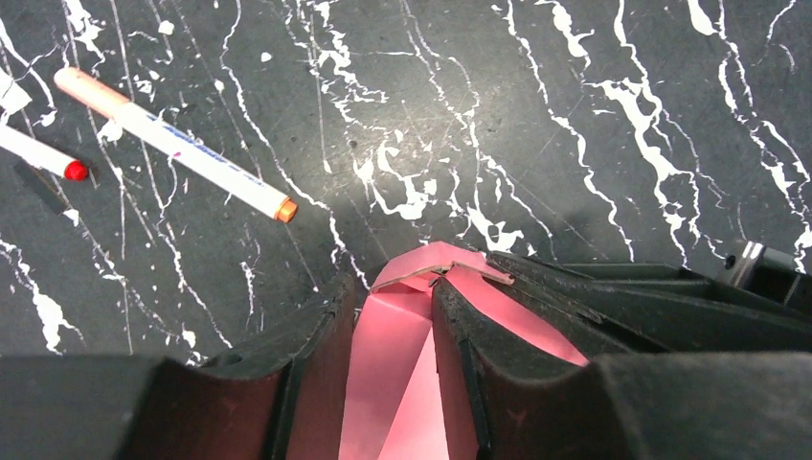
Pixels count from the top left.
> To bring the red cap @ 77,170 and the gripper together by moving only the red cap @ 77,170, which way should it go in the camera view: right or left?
Right.
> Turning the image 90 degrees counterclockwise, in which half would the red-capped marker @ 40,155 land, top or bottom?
Bottom.
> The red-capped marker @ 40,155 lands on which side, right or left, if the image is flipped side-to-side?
Right.
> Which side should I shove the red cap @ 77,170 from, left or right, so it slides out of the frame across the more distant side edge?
Left.
